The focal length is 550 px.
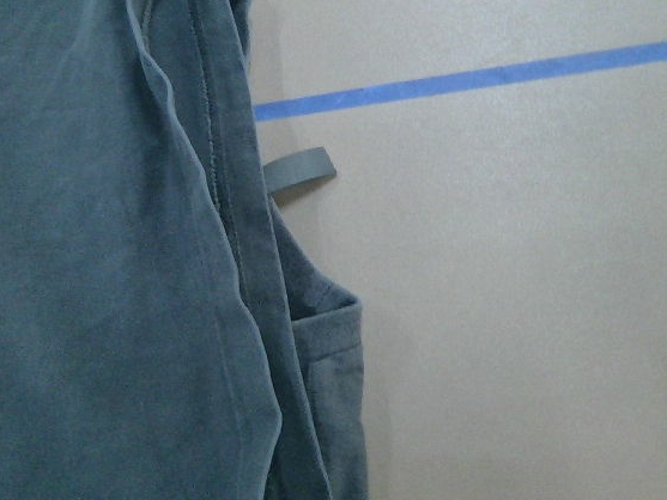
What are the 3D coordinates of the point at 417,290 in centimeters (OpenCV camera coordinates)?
(3.4, 1.6, 22.4)

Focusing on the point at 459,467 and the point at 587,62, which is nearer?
the point at 459,467

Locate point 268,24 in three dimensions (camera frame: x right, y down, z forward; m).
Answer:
(-0.033, -0.116, 0.284)

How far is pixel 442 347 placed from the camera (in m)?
0.215

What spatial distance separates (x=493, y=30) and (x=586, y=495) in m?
0.201

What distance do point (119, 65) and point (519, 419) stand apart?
239mm

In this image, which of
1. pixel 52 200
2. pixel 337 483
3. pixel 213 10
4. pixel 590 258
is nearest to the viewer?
pixel 337 483

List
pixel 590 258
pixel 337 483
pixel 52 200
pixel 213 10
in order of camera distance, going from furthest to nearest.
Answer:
pixel 213 10 > pixel 52 200 > pixel 590 258 > pixel 337 483

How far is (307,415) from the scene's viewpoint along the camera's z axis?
0.198 meters

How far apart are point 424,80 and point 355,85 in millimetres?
32

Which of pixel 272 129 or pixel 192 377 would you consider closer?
pixel 192 377

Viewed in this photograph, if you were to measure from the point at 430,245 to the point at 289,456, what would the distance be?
3.91 inches

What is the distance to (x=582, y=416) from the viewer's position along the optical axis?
20.0cm

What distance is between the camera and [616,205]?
0.225 meters

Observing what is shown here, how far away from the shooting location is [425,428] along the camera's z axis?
0.205 m

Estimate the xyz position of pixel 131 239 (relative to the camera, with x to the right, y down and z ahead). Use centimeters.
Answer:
(-8.7, -0.4, 23.4)

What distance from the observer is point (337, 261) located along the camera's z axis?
0.765 ft

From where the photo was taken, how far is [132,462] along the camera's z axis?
0.204 meters

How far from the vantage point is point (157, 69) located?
0.238 m

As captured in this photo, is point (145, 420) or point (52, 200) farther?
point (52, 200)

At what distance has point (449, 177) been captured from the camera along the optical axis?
239 millimetres

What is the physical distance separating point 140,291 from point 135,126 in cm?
8.0

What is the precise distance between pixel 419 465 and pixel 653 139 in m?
0.163
